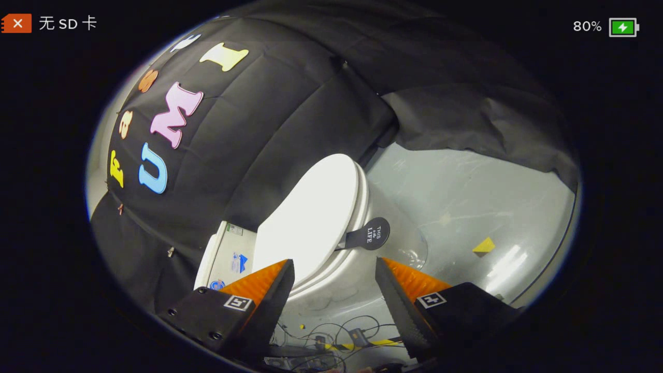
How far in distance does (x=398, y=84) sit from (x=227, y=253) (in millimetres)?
1017

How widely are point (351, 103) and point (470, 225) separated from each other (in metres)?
0.766

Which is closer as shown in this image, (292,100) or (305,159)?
(292,100)

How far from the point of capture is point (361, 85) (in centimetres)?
66.8

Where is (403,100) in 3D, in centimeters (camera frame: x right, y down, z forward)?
(32.6, -51.9, 66.0)

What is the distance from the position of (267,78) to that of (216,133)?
1.217 ft

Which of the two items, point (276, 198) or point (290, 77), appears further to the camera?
point (276, 198)

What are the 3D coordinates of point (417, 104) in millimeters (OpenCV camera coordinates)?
(374, -473, 620)

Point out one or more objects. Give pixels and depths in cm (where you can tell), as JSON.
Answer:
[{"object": "small yellow marker", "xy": [484, 246]}, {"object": "yellow-black strip", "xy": [347, 346]}, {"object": "white toilet", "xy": [331, 289]}, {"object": "grey floor", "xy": [465, 207], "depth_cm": 46.4}, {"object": "black cloth wall", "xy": [269, 129], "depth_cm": 67.6}]

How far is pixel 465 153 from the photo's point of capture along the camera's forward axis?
1.754 ft

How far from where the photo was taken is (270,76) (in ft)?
1.744

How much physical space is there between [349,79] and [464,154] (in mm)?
653

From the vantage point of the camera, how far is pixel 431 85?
46.0 centimetres

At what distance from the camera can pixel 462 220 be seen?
455mm

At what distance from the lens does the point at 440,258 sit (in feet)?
1.478

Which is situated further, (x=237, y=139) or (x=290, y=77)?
(x=237, y=139)

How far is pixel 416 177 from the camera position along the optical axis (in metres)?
0.690

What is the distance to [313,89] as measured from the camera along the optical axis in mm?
621
